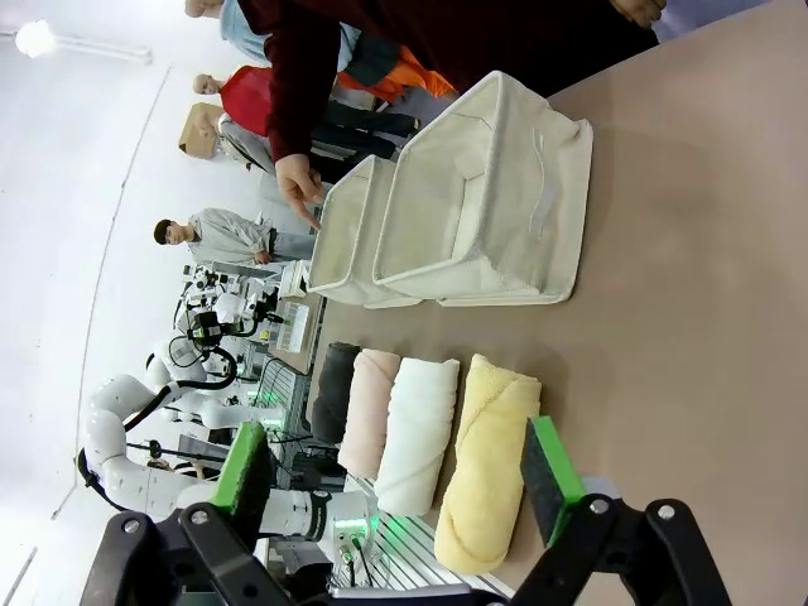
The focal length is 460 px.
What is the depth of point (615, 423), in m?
0.37
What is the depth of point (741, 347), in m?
0.28
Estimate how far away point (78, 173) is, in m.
4.14
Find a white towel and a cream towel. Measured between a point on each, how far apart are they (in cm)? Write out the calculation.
White towel: pixel (424, 390), depth ≈ 57.4 cm
Cream towel: pixel (374, 366), depth ≈ 73.1 cm
Offset in the image plane ≈ 7.5 cm
Depth offset = 73.1 - 57.4 = 15.7 cm
Distance = sqrt(offset in the image plane^2 + depth offset^2) = sqrt(7.5^2 + 15.7^2) = 17.4 cm
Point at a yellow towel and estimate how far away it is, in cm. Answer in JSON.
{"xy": [484, 493], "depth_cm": 42.4}
